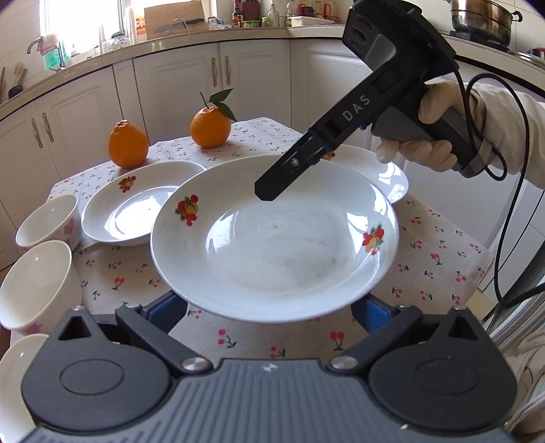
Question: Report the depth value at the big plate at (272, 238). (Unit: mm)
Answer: 193 mm

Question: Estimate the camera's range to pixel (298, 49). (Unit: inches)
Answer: 39.1 in

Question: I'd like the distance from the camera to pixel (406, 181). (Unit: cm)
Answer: 29.7 cm

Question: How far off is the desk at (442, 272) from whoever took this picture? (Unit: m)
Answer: 0.219 m

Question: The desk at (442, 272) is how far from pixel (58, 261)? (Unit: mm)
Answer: 403 mm

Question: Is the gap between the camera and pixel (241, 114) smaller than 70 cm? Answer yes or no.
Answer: no

